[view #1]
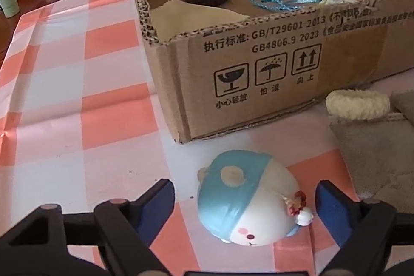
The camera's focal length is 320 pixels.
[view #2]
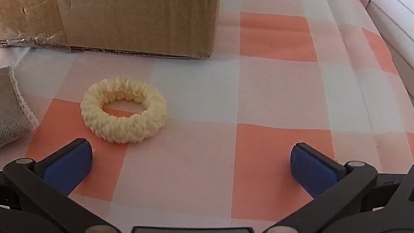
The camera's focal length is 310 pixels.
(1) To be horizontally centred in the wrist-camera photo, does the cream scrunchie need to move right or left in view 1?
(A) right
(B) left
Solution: (B) left
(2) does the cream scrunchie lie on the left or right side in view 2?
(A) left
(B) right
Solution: (A) left
